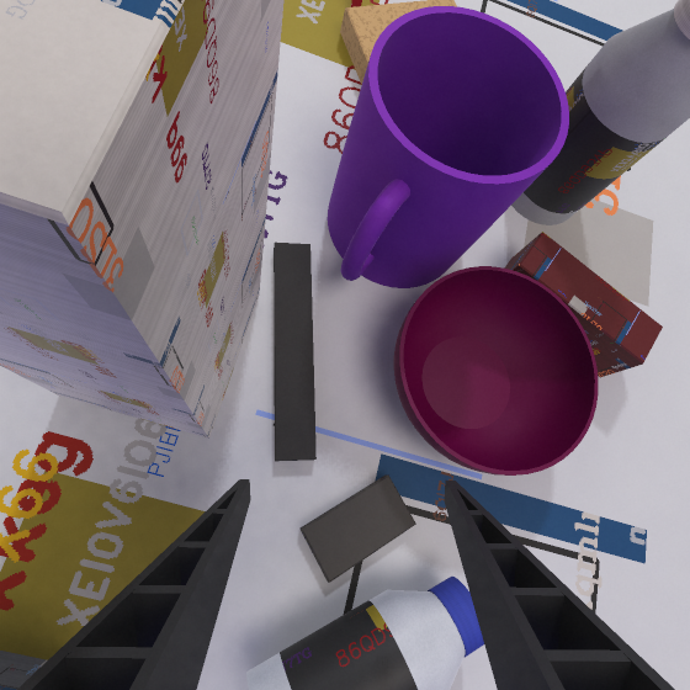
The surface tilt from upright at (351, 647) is 43°.
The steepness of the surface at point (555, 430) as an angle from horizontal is 67°.
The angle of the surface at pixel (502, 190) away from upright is 0°.
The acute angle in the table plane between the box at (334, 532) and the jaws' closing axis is 30°.
